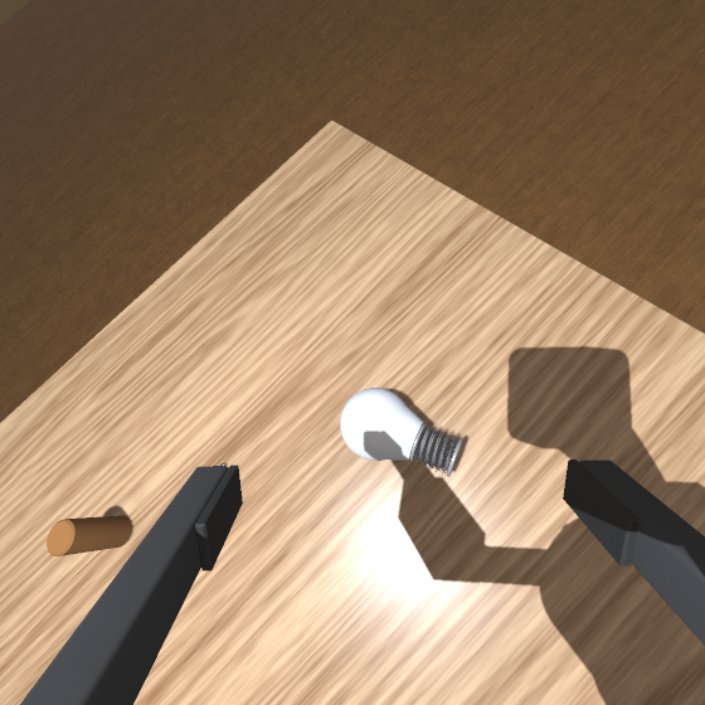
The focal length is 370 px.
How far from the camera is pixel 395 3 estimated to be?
1.692m

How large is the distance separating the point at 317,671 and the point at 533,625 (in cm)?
13.3

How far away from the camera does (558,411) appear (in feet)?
0.808

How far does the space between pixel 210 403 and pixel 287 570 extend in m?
0.146

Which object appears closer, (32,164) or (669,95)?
(669,95)

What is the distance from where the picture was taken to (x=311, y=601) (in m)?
0.245

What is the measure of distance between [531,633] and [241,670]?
183 mm

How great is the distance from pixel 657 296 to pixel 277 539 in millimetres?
1134

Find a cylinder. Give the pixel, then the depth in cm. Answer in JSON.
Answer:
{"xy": [88, 534], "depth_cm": 26.0}

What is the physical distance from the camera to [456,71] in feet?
4.726

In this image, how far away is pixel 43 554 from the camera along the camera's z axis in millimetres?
309

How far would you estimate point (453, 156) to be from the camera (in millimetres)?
1297

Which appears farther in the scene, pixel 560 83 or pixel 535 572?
pixel 560 83

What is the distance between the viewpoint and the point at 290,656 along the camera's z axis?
237 mm

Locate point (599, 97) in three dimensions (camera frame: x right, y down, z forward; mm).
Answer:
(818, -842, 1226)

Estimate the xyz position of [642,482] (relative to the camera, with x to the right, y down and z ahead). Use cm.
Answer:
(17.3, 7.8, 22.1)

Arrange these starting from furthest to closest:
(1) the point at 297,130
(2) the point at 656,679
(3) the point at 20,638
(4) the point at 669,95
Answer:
1. (1) the point at 297,130
2. (4) the point at 669,95
3. (3) the point at 20,638
4. (2) the point at 656,679

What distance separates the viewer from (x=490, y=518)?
0.771ft

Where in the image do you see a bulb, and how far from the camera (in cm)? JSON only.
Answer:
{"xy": [394, 432], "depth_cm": 22.8}
